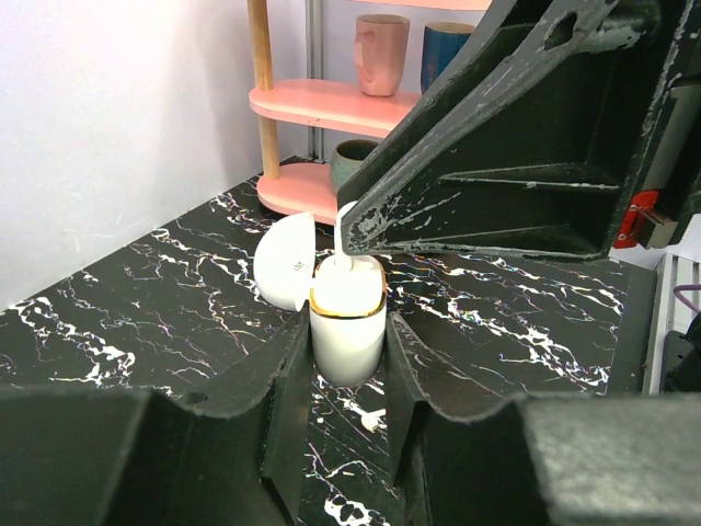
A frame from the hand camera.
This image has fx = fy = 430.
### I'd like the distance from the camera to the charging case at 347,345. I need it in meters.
I'd say 0.118 meters.

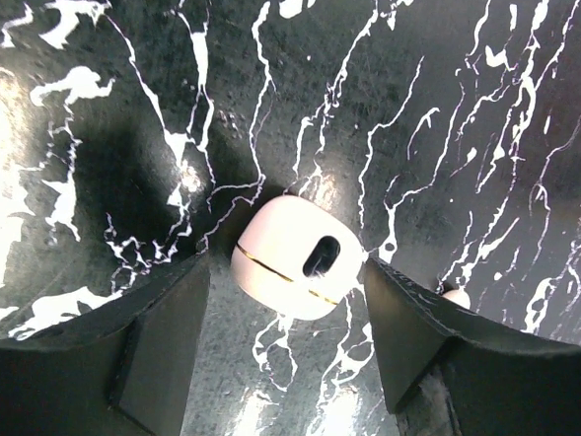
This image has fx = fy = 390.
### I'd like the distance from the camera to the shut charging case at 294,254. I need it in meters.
I'd say 0.144 meters.

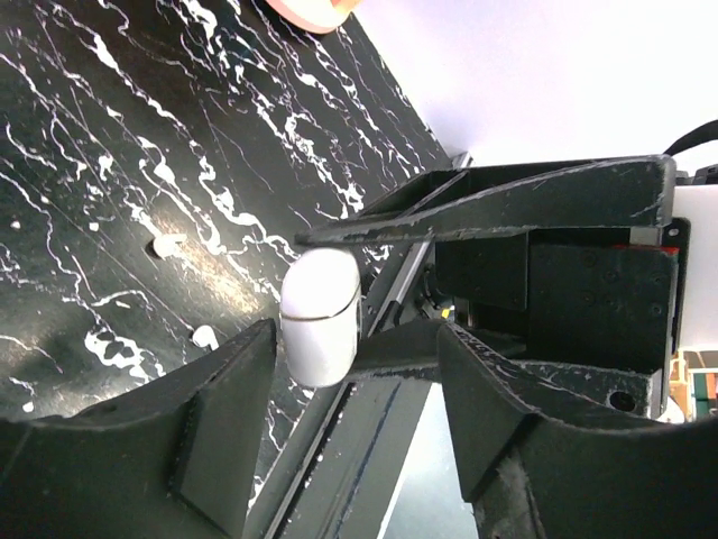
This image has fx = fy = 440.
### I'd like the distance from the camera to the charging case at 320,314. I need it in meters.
I'd say 0.135 meters.

